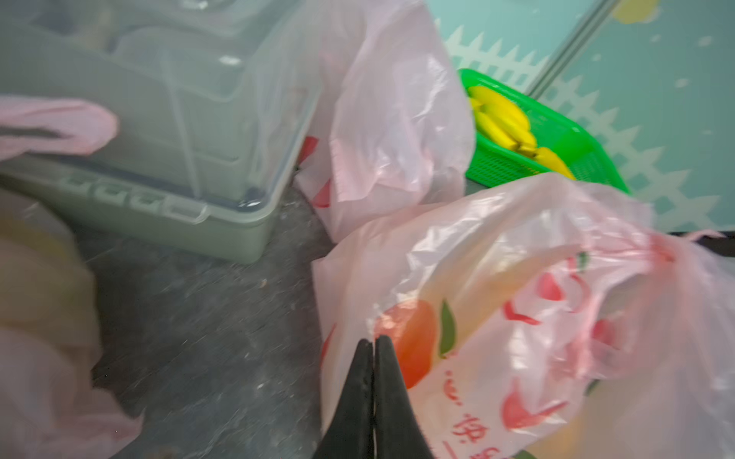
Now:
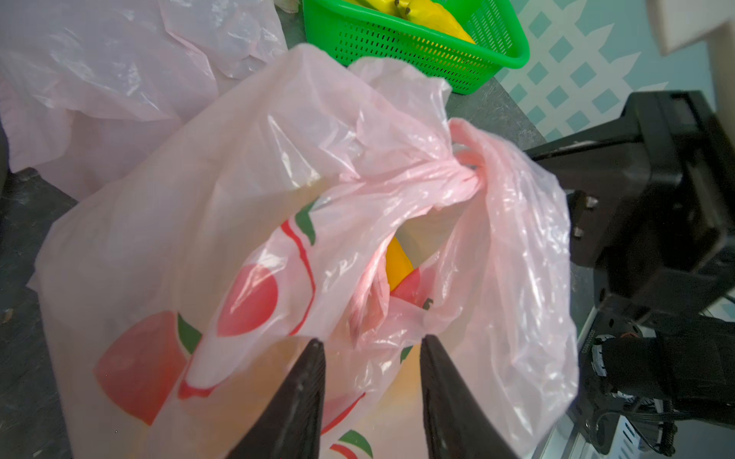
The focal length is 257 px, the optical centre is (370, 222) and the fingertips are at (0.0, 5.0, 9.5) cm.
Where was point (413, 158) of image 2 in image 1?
[628, 245]
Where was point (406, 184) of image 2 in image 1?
[627, 258]
